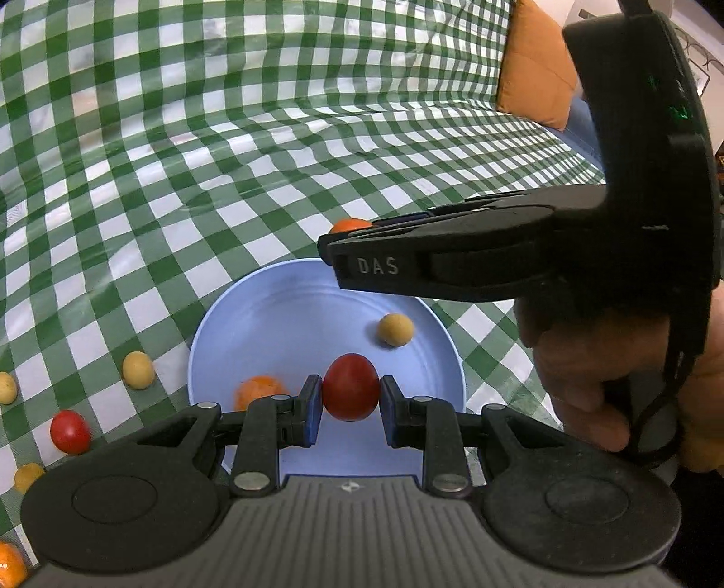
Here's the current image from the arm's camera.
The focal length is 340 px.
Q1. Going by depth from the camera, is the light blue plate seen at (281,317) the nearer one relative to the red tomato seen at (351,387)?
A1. nope

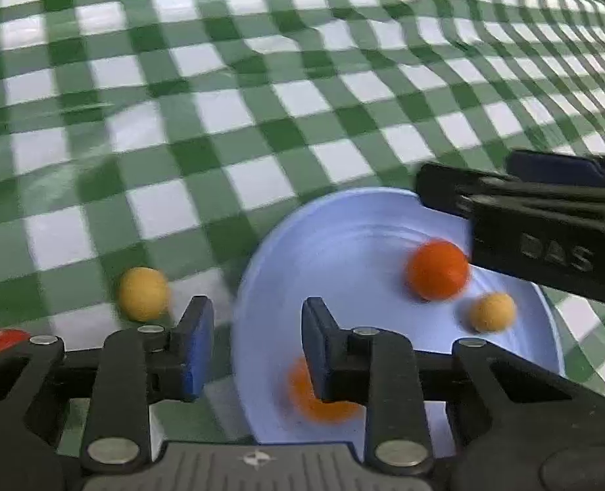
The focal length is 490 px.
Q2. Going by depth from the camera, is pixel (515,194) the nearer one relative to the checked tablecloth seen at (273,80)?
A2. yep

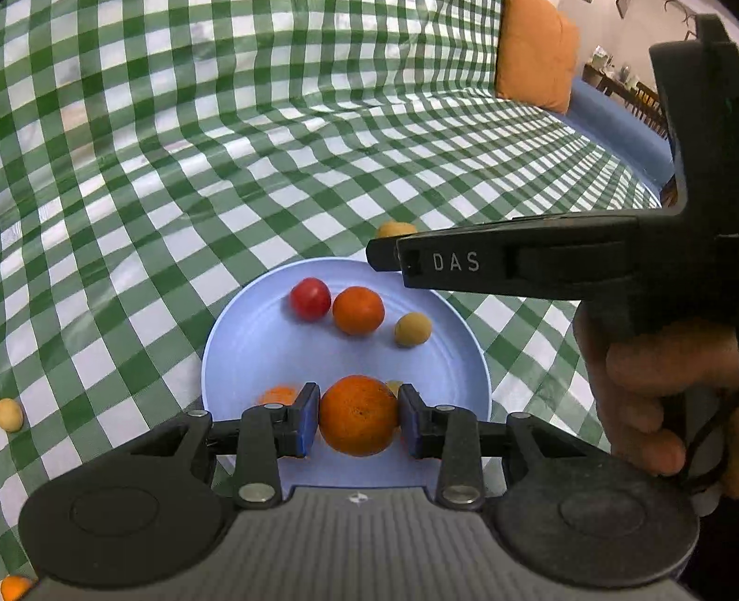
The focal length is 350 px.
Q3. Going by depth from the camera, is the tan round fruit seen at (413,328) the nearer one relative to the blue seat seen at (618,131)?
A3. yep

